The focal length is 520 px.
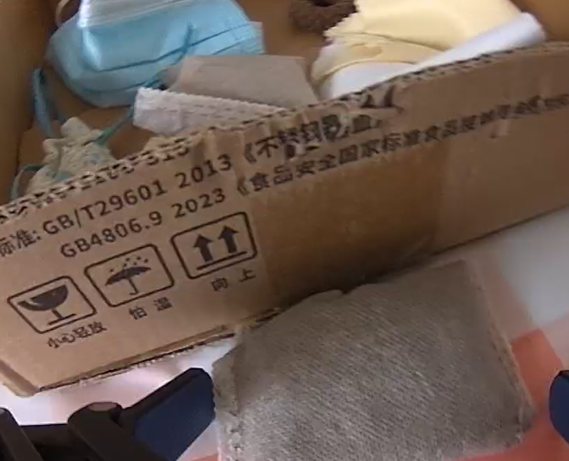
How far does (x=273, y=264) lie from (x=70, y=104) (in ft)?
0.501

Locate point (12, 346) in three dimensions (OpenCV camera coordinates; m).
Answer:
(-0.082, 0.033, 0.135)

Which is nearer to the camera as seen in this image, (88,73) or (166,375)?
(166,375)

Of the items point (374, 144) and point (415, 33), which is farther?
point (415, 33)

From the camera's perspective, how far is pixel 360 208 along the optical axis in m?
0.140

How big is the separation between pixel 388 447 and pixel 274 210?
7.0cm

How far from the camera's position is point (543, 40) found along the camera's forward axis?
0.118m

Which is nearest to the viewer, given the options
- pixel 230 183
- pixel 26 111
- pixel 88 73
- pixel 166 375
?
pixel 230 183

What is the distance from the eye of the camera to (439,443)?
127mm

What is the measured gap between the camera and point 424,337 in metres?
0.137

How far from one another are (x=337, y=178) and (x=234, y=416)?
72 millimetres

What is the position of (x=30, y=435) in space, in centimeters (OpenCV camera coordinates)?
(-5.4, 4.0, 9.1)

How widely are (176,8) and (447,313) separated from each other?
17.7 cm

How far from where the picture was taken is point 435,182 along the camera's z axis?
0.142 m

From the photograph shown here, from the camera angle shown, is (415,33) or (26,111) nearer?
(415,33)

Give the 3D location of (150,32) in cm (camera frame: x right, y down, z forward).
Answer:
(-6.2, -8.7, 21.3)

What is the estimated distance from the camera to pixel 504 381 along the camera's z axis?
0.132 metres

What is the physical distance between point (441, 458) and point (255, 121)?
0.101 m

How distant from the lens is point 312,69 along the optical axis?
220 mm

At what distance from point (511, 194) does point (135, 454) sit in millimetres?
138

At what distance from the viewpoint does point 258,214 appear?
131 millimetres

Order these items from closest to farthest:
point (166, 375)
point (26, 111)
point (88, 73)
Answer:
1. point (166, 375)
2. point (88, 73)
3. point (26, 111)

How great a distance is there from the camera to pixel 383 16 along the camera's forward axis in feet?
0.742
